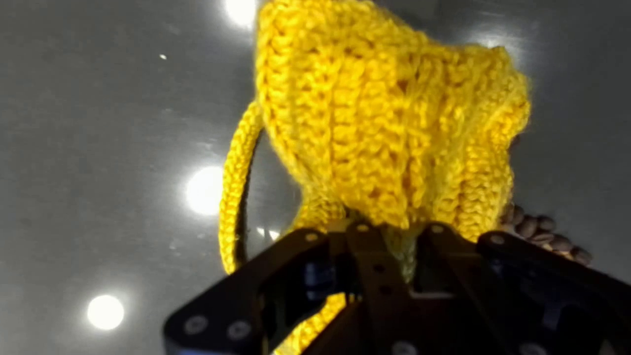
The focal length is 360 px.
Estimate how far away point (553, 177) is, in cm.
20.1
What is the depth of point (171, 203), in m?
0.215
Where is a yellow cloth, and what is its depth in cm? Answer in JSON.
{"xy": [391, 111], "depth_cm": 13.0}
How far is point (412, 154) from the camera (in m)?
0.132
